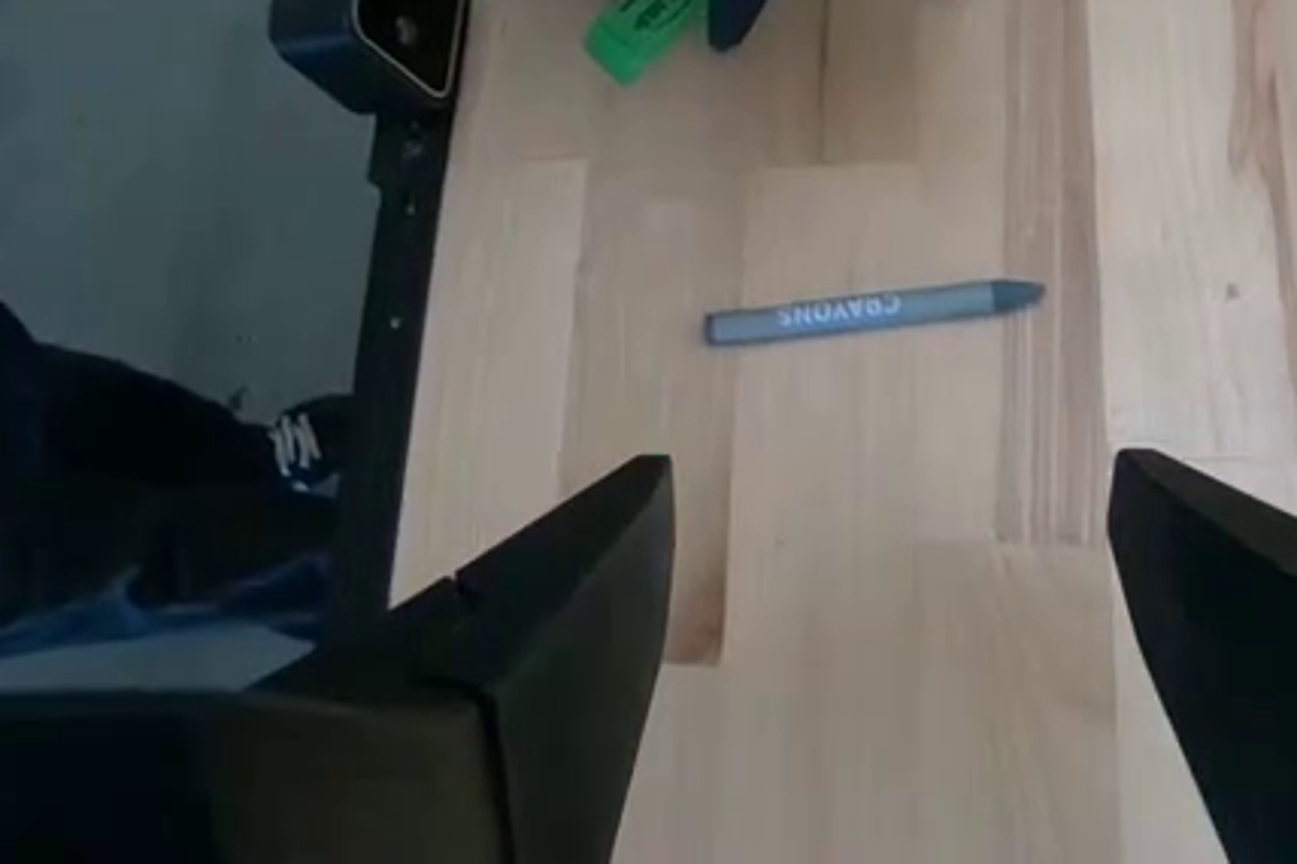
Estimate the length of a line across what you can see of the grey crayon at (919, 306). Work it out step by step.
Physical span ≈ 8.9 cm
Edges: (703, 331), (1044, 292)
Span in the image = sqrt((1044 - 703)^2 + (331 - 292)^2) = 343 px
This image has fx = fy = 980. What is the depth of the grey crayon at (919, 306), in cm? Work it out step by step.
Distance = focal length * physical span / span in the image = 980 * 8.9 / 343 = 25.4 cm
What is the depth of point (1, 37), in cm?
144.5
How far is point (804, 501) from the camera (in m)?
0.248
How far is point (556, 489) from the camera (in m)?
0.259
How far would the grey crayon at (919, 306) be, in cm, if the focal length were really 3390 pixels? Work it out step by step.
Distance = focal length * physical span / span in the image = 3390 * 8.9 / 343 = 88.0 cm
